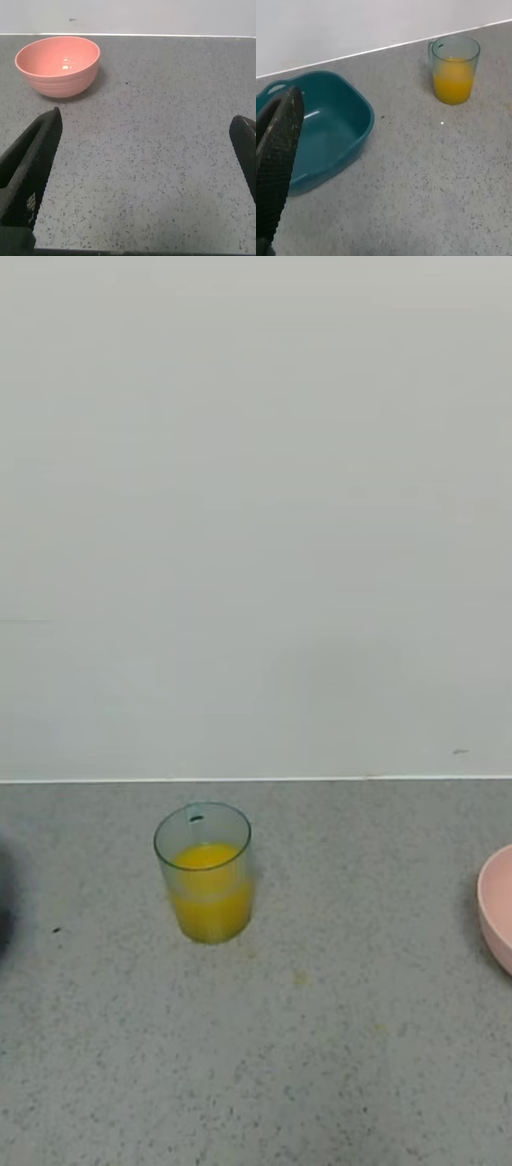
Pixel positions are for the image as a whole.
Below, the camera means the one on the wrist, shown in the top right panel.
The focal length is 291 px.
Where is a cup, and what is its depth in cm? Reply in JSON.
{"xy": [454, 69], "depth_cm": 49.4}
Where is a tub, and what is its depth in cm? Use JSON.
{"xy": [331, 128], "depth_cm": 54.6}
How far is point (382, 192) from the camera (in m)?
0.44
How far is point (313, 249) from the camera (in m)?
0.40
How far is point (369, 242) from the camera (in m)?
0.39
